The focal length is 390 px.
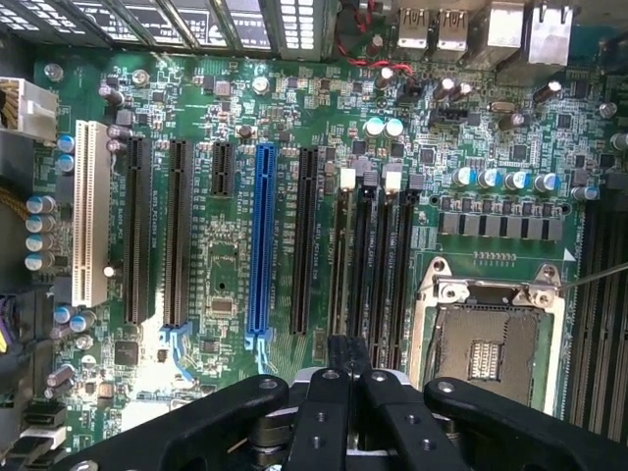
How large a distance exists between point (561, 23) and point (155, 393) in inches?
9.83

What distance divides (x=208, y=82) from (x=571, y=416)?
24.8cm

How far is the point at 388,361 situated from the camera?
7.54 inches

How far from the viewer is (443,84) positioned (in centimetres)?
17.6

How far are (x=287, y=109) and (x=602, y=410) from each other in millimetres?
221

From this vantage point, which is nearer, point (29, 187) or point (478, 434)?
point (478, 434)

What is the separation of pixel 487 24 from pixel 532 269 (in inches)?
4.58

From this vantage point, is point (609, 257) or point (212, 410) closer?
point (212, 410)

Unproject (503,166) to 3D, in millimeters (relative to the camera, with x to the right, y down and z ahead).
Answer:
(94, -36, 189)

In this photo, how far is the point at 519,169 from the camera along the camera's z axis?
0.189 m

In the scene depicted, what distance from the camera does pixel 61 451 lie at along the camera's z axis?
0.194m

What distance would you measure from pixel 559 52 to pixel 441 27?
49mm

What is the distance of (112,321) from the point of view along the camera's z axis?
19.2cm

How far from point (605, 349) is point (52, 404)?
0.281 m

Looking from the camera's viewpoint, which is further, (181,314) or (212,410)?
(181,314)

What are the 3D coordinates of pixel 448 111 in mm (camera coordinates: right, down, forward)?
(63, -60, 178)

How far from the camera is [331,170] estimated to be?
0.187 m

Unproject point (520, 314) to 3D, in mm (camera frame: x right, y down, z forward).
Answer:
(104, 37, 193)

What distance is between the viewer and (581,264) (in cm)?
19.3

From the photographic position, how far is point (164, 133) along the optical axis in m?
0.186

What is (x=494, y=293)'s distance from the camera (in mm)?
192
